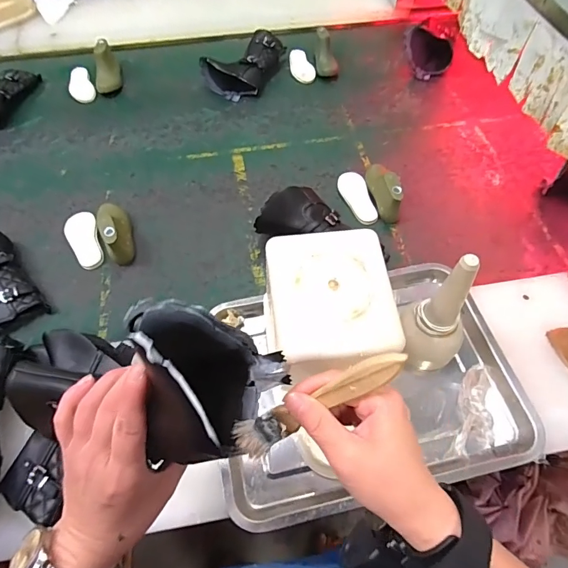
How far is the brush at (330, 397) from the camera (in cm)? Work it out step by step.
Edge pixels: (234, 445), (406, 360)
Physical size across the view ≈ 12.7 cm
Size in pixels = √((406 - 234)² + (445 - 360)²) = 192 px
Focal length ≈ 400 px
Depth = focal length × physical size / size in pixels = 400 × 12.7 / 192 = 26.5 cm
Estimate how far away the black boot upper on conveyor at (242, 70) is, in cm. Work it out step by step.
Edge pixels: (207, 85), (286, 48)
Physical size across the view ≈ 21.0 cm
Size in pixels = √((286 - 207)² + (85 - 48)²) = 87 px
Depth = focal length × physical size / size in pixels = 400 × 21.0 / 87 = 96.6 cm
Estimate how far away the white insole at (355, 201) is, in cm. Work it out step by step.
Edge pixels: (345, 172), (367, 225)
Physical size across the view ≈ 11.1 cm
Size in pixels = √((367 - 345)² + (225 - 172)²) = 57 px
Depth = focal length × physical size / size in pixels = 400 × 11.1 / 57 = 77.9 cm
